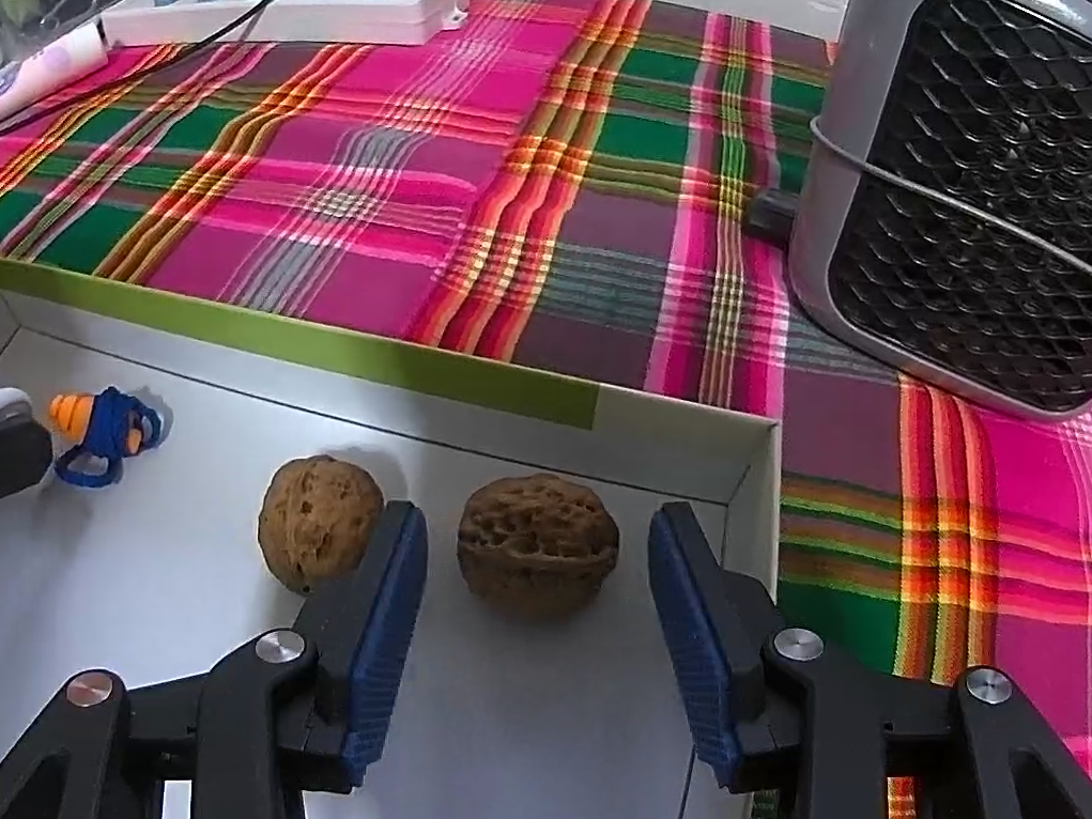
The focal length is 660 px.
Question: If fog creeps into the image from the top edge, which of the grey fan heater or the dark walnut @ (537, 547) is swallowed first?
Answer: The grey fan heater.

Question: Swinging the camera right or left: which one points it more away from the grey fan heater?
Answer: Left.

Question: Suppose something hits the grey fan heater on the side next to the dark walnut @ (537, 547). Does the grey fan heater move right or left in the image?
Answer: Right.

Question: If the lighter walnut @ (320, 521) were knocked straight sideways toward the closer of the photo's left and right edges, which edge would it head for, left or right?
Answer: Left.

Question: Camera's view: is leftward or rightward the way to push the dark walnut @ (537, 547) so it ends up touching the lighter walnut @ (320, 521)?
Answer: Leftward.

